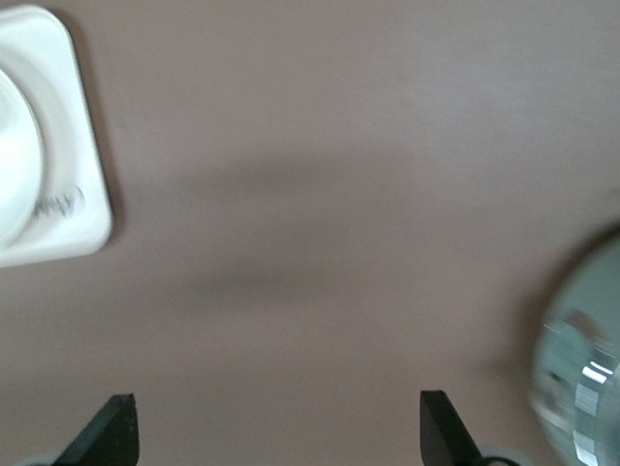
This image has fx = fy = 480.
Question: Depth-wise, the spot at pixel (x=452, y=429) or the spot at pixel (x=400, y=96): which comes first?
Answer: the spot at pixel (x=452, y=429)

